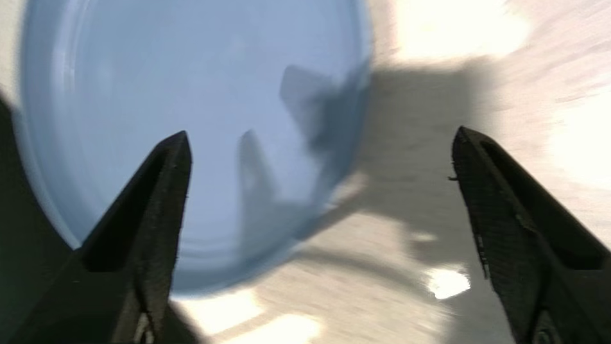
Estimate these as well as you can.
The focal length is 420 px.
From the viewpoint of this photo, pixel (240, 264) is 19.6 cm away.
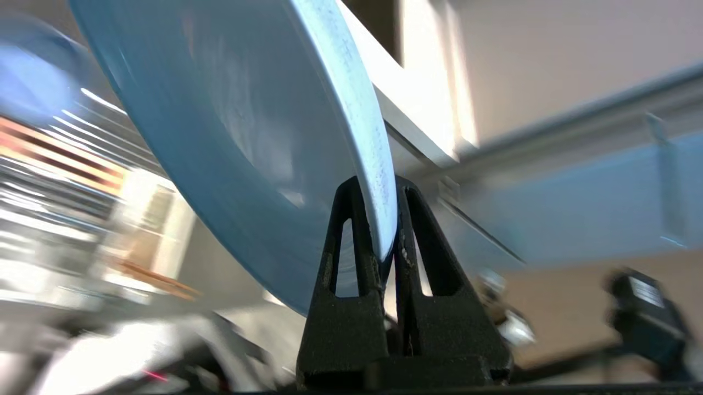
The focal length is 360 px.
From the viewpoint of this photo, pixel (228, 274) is 52.3 cm away.
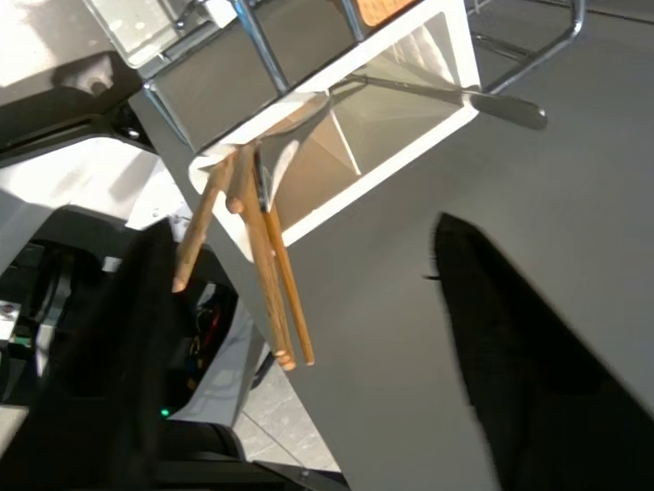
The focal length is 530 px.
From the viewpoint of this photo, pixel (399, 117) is 31.1 cm away.
